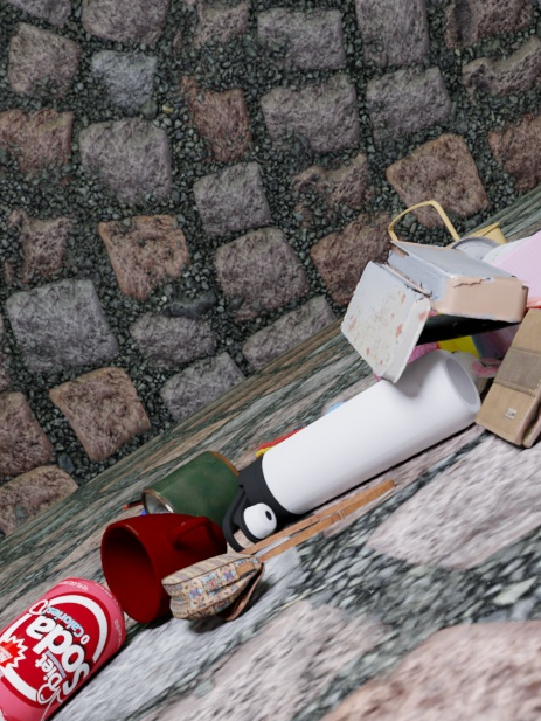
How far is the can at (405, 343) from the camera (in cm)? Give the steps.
Edge pixels: (372, 371), (466, 317)
True size across the line of sight ≈ 11.6 cm
Size in pixels = √((466 - 372)² + (371 - 317)²) = 108 px
Focal length ≈ 1070 px
Distance = focal length · true size / size in pixels = 1070 · 11.6 / 108 = 114.9 cm
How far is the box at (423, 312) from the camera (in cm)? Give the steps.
Edge pixels: (358, 354), (519, 279)
True size across the line of sight ≈ 15.1 cm
Size in pixels = √((519 - 358)² + (354 - 279)²) = 178 px
Distance = focal length · true size / size in pixels = 1070 · 15.1 / 178 = 90.8 cm
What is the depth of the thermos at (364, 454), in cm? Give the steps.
Edge pixels: (221, 521), (473, 378)
True size across the line of sight ≈ 24.3 cm
Size in pixels = √((473 - 221)² + (521 - 378)²) = 290 px
Distance = focal length · true size / size in pixels = 1070 · 24.3 / 290 = 89.7 cm
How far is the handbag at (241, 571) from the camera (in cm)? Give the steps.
Edge pixels: (163, 587), (395, 485)
True size across the line of sight ≈ 19.3 cm
Size in pixels = √((395 - 163)² + (587 - 485)²) = 253 px
Distance = focal length · true size / size in pixels = 1070 · 19.3 / 253 = 81.6 cm
